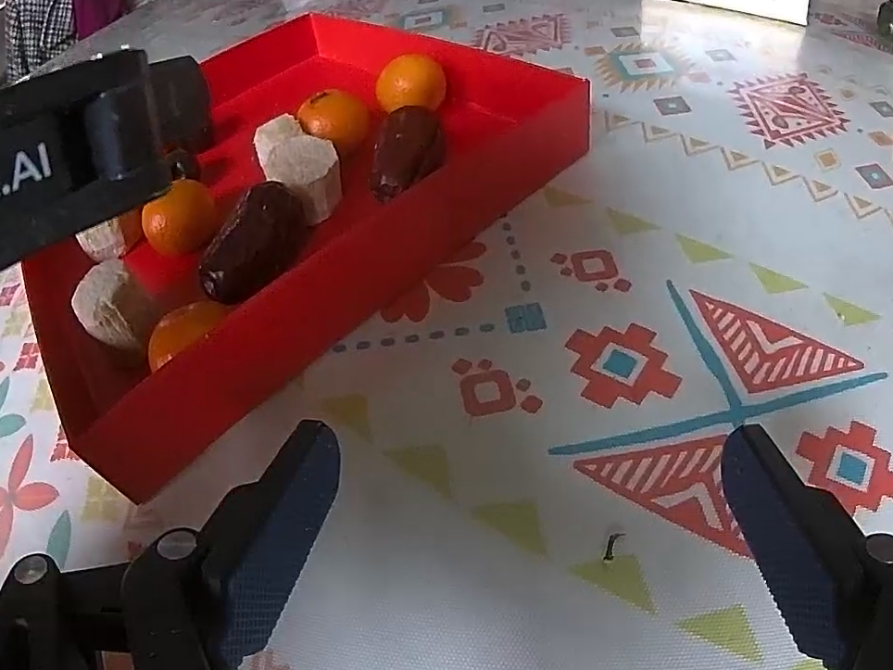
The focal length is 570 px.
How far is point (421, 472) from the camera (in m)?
0.148
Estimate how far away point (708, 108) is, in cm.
28.5
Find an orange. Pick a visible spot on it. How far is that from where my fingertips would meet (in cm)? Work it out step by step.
Where the fingertips would meet: at (533, 431), depth ≈ 12.9 cm
Orange: at (410, 80), depth ≈ 25.3 cm
Ahead = object depth − fingertip depth = 25.3 − 12.9 = 12.4 cm
Right of the fingertips ≈ -5.7 cm
Down from the fingertips ≈ -12.8 cm
Straight-line distance = √(ahead² + right² + down²) = √(12.4² + (-5.7)² + (-12.8)²) = 18.7 cm
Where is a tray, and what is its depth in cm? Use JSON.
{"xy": [359, 247], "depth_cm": 17.0}
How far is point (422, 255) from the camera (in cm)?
19.6
